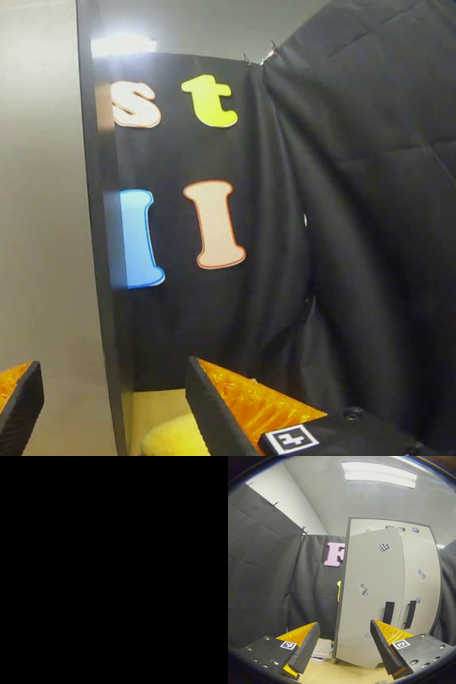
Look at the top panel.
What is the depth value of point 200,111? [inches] 41.9 in.
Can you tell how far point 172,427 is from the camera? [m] 0.459 m.
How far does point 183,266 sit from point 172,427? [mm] 579 mm.
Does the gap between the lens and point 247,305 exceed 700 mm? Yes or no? Yes.
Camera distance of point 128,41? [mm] 1090 mm.
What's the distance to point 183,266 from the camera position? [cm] 95.1 cm.
